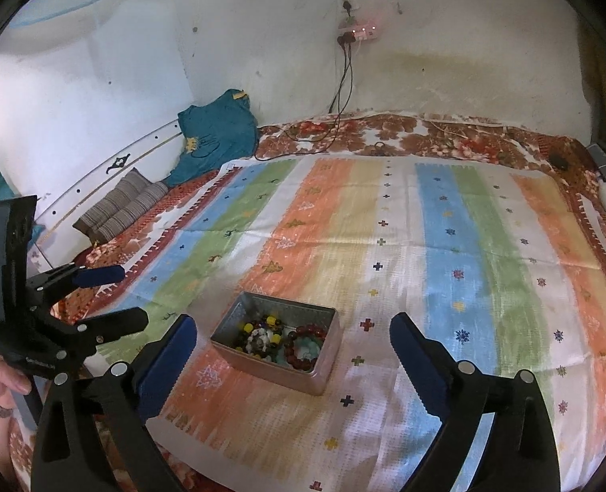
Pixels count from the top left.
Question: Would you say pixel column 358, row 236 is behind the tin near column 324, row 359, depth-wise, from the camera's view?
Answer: Yes

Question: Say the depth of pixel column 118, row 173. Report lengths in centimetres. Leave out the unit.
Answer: 85.1

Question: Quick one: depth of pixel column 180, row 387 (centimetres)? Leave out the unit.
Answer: 27.9

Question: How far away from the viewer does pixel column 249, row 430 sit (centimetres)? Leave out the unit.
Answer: 22.7

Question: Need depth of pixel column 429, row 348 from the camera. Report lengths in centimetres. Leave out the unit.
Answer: 8.0

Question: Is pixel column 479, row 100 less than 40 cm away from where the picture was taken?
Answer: No

